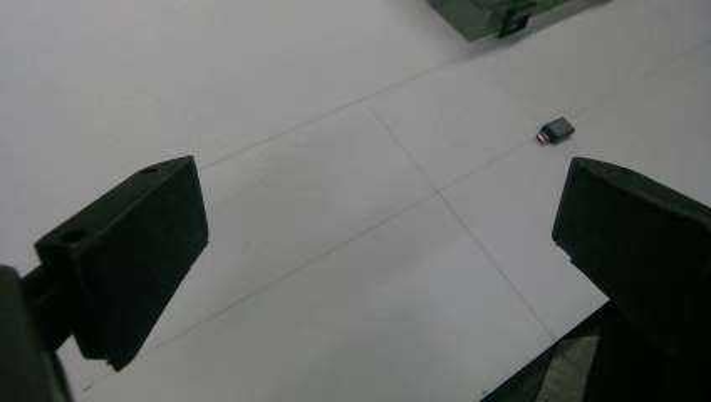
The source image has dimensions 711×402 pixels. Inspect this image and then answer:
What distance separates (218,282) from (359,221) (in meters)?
0.089

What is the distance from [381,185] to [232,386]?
14.2cm

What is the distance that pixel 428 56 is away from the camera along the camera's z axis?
299mm

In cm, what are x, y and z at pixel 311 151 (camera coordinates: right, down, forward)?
(-2.9, -3.3, 24.9)

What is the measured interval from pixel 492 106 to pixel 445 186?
0.084 metres

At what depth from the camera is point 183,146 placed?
9.69 inches

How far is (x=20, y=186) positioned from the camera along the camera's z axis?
224mm

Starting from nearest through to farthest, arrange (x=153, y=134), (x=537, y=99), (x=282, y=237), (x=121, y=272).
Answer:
(x=121, y=272), (x=282, y=237), (x=153, y=134), (x=537, y=99)

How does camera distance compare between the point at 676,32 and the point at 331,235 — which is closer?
the point at 331,235

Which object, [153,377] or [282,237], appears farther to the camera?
[282,237]

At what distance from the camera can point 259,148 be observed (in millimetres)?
248

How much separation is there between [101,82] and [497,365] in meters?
0.328

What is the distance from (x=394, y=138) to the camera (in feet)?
0.845

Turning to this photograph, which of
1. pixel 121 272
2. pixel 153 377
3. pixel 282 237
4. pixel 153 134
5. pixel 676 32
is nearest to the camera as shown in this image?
pixel 121 272

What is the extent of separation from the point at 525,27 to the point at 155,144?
1.046ft

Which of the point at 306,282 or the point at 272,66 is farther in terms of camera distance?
the point at 272,66

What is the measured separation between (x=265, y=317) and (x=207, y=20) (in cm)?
25.8

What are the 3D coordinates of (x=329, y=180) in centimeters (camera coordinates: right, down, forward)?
(-1.6, -1.3, 23.9)

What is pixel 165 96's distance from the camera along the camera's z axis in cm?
26.7

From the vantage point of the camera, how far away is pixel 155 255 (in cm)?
7.3

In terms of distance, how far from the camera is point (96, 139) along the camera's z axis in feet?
0.804

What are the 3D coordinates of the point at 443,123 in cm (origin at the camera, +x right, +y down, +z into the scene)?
(6.6, -5.7, 26.6)

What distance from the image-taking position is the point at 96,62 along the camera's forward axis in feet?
0.917
